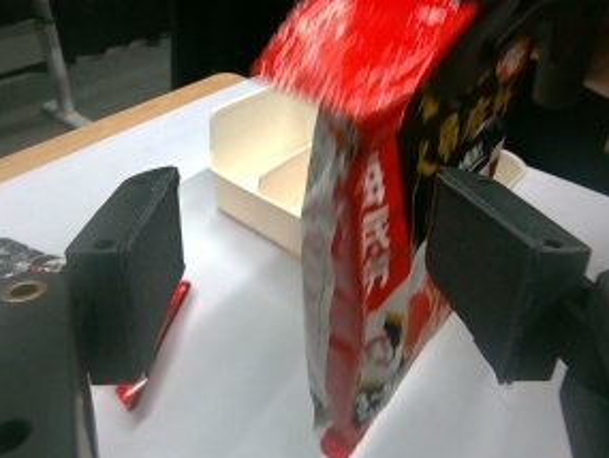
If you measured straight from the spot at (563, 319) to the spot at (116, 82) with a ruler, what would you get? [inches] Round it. 93 inches.
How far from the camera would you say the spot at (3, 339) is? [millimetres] 59 millimetres.
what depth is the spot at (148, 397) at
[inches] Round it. 11 inches.
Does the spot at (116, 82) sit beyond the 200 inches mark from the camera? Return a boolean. False
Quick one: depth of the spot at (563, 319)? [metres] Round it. 0.08 metres.
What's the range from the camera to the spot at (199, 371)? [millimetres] 301 millimetres.
